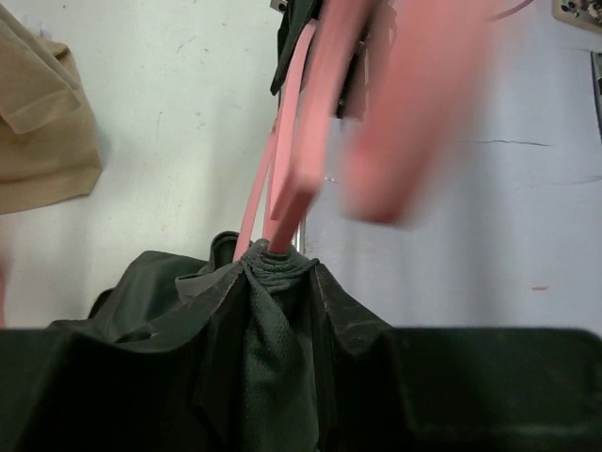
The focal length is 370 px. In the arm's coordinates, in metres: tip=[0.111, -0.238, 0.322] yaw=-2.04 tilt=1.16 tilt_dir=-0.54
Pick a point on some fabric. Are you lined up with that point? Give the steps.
Fabric: pixel (49, 151)
Going straight down, the gripper lands at: (280, 271)
Gap right in the image ~ -0.240 m
Gap up in the image ~ 0.178 m
Image right, in the arm's axes = (cos(yaw), sin(yaw)) = (cos(-2.04), sin(-2.04)) = (-0.452, -0.892)
Image up, in the arm's axes = (-sin(yaw), cos(yaw)) = (0.892, -0.452)
Move = gap right * image right + gap up * image up = -0.240 * (-0.452, -0.892) + 0.178 * (0.892, -0.452) = (0.267, 0.134) m
New position = tip + move = (0.111, -0.238) + (0.267, 0.134) = (0.378, -0.104) m
Length of the move = sqrt(0.267**2 + 0.134**2) = 0.299 m
Lined up (within 0.02 m)? 0.299 >= 0.02, so no
